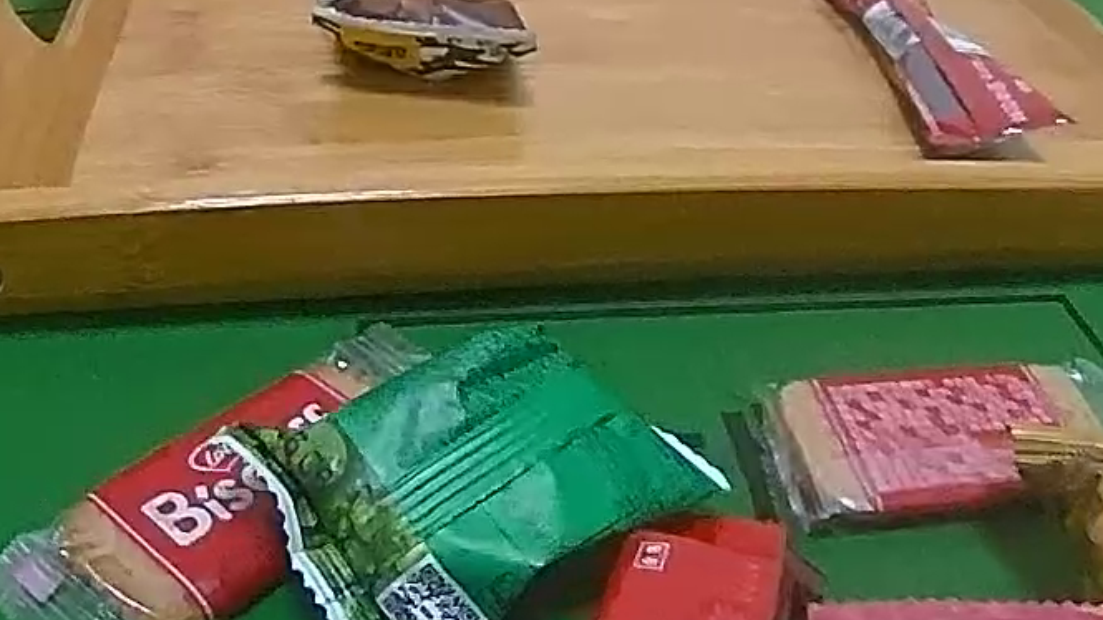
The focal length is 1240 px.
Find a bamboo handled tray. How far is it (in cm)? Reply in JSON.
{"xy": [599, 242], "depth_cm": 24.6}
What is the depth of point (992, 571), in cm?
20.4
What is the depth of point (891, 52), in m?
0.334
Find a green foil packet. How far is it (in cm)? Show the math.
Location: (466, 491)
Edges: (337, 565), (618, 396)
Apparent span = sqrt((618 - 337)^2 + (565 - 396)^2) = 328 px
Physical span ≈ 4.9 cm
Depth = focal length * physical span / apparent span = 1240 * 4.9 / 328 = 18.5 cm
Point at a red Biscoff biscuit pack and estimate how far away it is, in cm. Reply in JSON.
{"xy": [151, 541], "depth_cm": 18.0}
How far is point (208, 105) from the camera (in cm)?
28.6
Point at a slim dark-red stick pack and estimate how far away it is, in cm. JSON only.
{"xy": [931, 68], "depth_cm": 31.5}
